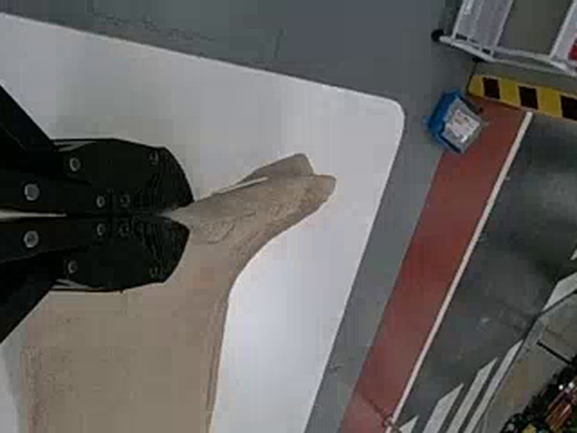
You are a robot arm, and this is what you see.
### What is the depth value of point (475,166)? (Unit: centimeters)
231.6 centimeters

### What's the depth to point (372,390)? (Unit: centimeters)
286.5 centimeters

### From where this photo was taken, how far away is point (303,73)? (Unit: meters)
1.309 meters

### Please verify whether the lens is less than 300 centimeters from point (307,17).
yes

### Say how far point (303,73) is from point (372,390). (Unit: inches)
95.9 inches

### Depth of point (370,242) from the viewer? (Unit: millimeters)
1997 millimeters

